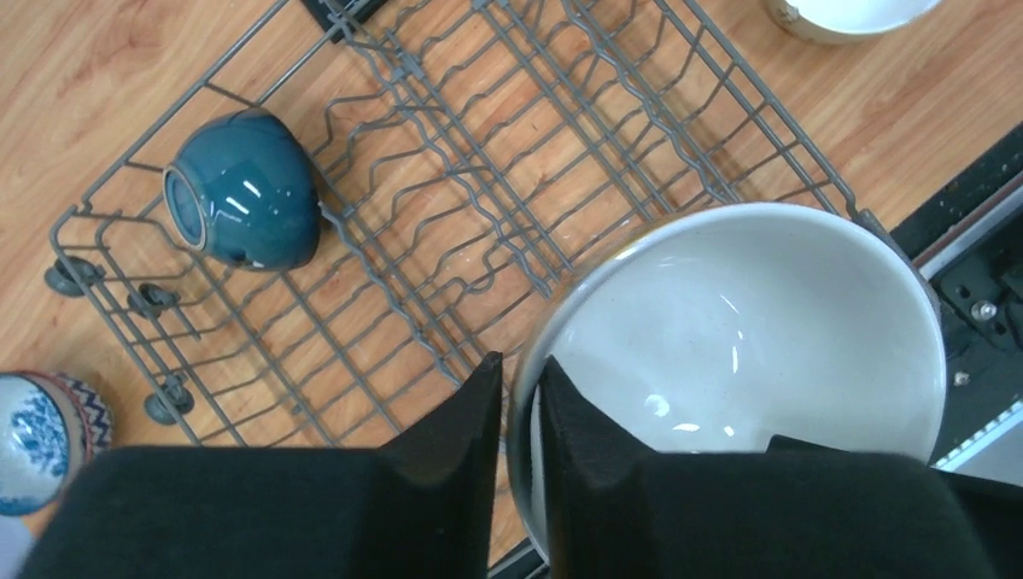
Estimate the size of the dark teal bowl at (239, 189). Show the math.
Actual span: about 10.6 cm
Edge pixels: (223, 118), (257, 269)
Span in the image = sqrt((257 - 223)^2 + (269 - 118)^2) = 155 px
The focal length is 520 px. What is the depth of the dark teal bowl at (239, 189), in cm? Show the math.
Depth = focal length * actual span / span in the image = 520 * 10.6 / 155 = 35.6 cm
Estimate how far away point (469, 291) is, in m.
0.43
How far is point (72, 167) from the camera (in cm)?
47.2
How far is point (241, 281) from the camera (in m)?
0.46
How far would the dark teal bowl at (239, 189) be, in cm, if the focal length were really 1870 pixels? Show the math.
Depth = focal length * actual span / span in the image = 1870 * 10.6 / 155 = 127.9 cm
